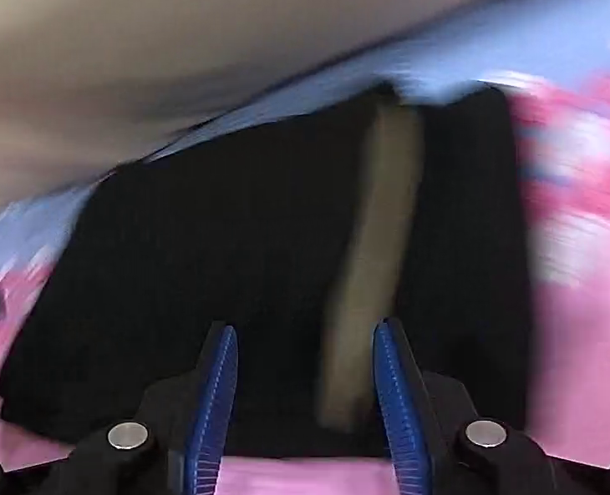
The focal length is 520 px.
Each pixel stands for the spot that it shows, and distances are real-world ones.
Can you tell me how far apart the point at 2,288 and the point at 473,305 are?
51.5 centimetres

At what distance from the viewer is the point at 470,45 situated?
26.8 cm

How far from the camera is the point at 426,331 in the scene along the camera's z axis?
7.28 inches

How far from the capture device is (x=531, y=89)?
0.231 metres

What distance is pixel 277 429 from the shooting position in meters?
0.201

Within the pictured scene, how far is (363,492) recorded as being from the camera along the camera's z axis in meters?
0.172

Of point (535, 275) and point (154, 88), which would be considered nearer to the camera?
point (535, 275)

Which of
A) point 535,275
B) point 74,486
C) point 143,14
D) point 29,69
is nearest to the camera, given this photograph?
point 74,486

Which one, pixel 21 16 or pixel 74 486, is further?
pixel 21 16

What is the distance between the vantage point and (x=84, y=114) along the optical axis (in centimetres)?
32.1

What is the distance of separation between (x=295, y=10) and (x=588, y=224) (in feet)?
0.553

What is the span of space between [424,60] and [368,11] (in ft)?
0.176

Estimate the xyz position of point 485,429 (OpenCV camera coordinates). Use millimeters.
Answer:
(29, 30, 76)

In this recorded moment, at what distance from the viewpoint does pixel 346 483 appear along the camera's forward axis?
0.584 feet

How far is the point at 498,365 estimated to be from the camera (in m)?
0.169

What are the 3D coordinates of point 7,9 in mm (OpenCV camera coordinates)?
(-149, -116, 206)

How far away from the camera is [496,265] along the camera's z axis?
0.616 ft

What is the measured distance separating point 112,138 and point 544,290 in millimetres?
315

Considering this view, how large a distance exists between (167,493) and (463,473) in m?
0.045

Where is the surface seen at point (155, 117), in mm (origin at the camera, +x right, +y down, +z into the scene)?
(-101, -87, 331)

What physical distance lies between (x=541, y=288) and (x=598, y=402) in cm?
5.2

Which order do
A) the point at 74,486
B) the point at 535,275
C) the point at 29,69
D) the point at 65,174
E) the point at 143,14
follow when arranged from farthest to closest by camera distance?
the point at 65,174 > the point at 29,69 > the point at 143,14 > the point at 535,275 > the point at 74,486

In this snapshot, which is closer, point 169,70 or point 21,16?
point 21,16
